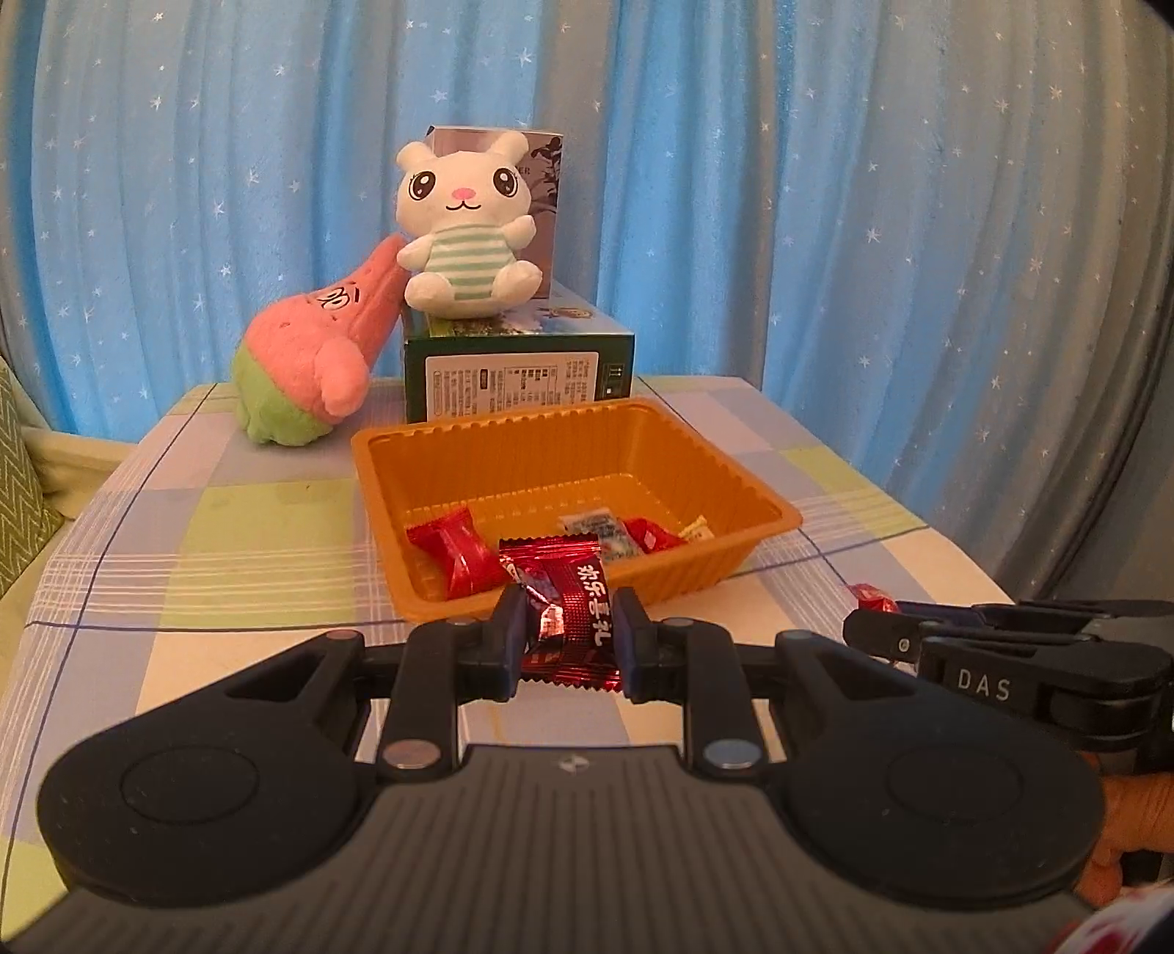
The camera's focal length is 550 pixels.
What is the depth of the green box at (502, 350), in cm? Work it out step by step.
Physical size ≈ 20.5 cm
Endpoints: (403, 362), (633, 335)
Size in the image = √((633 − 403)² + (362 − 335)²) = 232 px
Distance = focal length × physical size ÷ size in the image = 550 × 20.5 ÷ 232 = 48.6 cm
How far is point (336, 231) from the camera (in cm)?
74.9
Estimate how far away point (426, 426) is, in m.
0.43
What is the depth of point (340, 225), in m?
0.74
